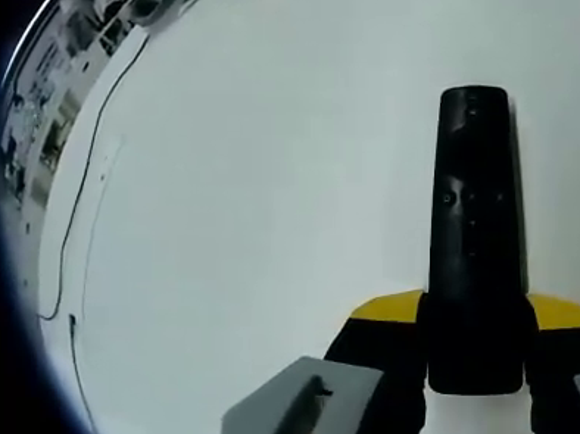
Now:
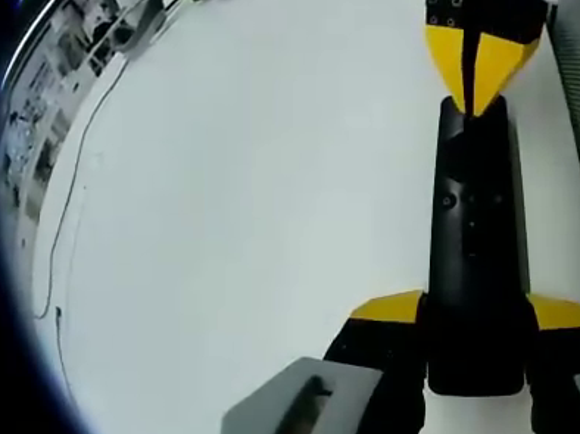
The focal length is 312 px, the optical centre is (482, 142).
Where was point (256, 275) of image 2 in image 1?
hidden
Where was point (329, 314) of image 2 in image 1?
hidden
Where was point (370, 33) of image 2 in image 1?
[484, 16]
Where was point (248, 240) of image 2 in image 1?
[386, 254]
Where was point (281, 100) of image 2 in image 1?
[395, 82]
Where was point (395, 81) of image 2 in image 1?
[536, 72]
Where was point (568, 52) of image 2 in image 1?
out of view
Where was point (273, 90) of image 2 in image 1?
[377, 70]
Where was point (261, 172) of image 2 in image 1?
[389, 169]
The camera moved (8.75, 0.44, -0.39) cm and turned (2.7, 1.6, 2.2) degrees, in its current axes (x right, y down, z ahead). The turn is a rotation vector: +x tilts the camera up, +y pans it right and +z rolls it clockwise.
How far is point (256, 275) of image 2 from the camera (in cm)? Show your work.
Match in image 1: hidden, so can't triangulate
Depth: about 12.3 cm
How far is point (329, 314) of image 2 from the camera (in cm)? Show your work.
Match in image 1: hidden, so can't triangulate
Depth: about 11.6 cm
